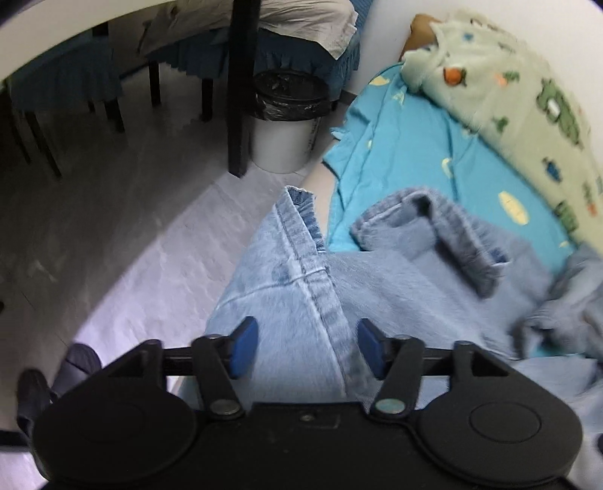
spatial distance point 380,177 to point 464,300 (centimeters): 17
point 308,45 camera distance (centimeters): 60
farther from camera (point 291,74 vs point 464,300): point 291,74
depth to point 261,38 (centimeters): 59
which farther point 187,157 or point 380,177: point 187,157
sensor-to-point 529,252 distance (centimeters): 30
measured distance point 261,38 to point 291,74 (centimeters): 15
